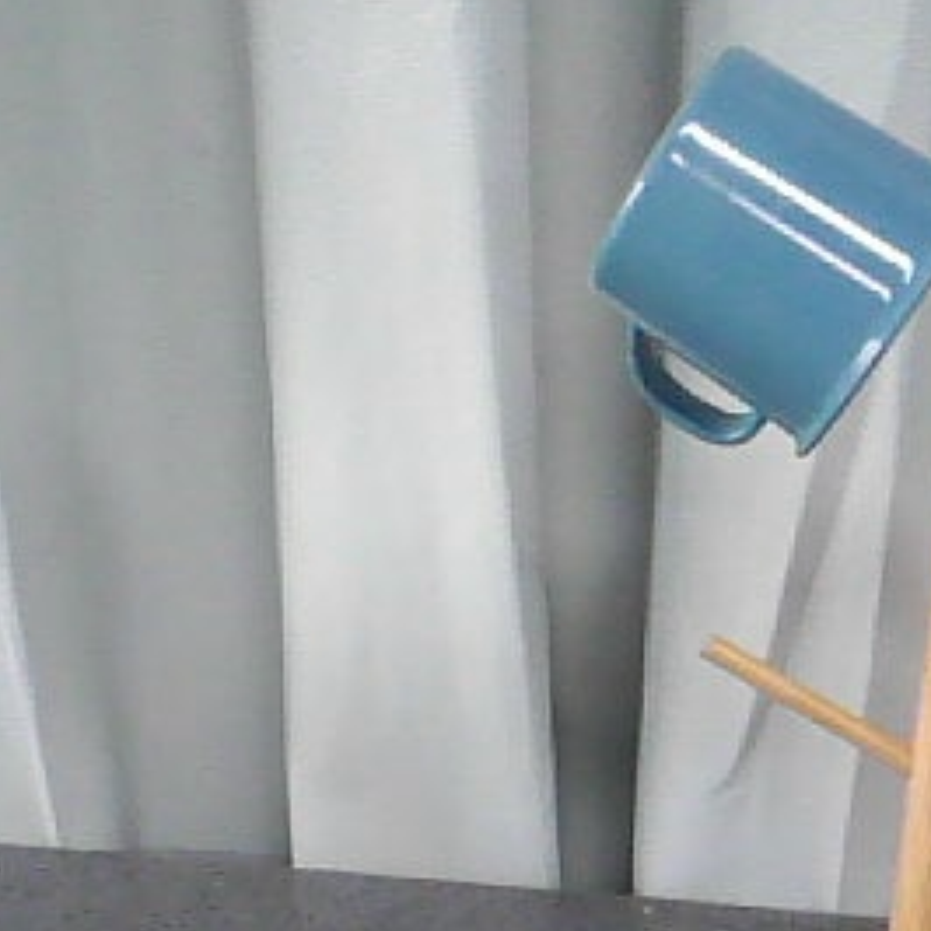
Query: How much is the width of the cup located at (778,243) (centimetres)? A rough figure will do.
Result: 7 centimetres
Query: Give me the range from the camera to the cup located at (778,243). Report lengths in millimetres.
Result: 374 millimetres
